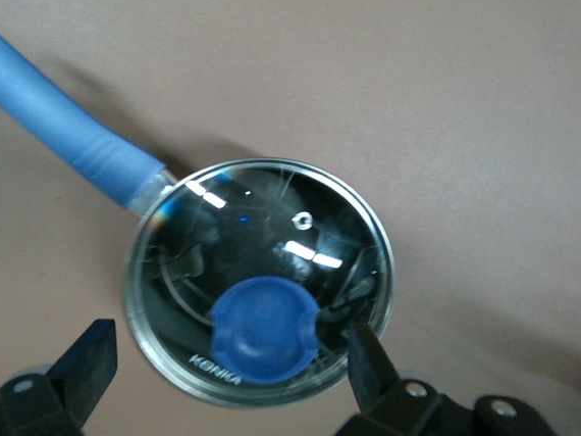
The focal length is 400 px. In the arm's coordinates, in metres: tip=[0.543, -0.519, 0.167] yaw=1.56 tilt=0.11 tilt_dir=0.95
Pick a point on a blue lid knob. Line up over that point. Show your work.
Blue lid knob: pixel (265, 341)
Spot straight below the gripper: (231, 307)
Error right in the image ≈ 0.017 m
Error up in the image ≈ -0.019 m
Image right, in the arm's axes = (cos(yaw), sin(yaw)) = (cos(1.56), sin(1.56)) = (0.011, 1.000)
Image up, in the arm's axes = (-sin(yaw), cos(yaw)) = (-1.000, 0.011)
Move = error right × image right + error up × image up = 0.017 × (0.011, 1.000) + (-0.019) × (-1.000, 0.011) = (0.019, 0.017) m
New position = tip + move = (0.543, -0.519) + (0.019, 0.017) = (0.562, -0.502) m
Distance to move = √(0.019² + 0.017²) = 0.025 m
Lined up already (within 0.02 m)? 0.025 ≥ 0.02, so no
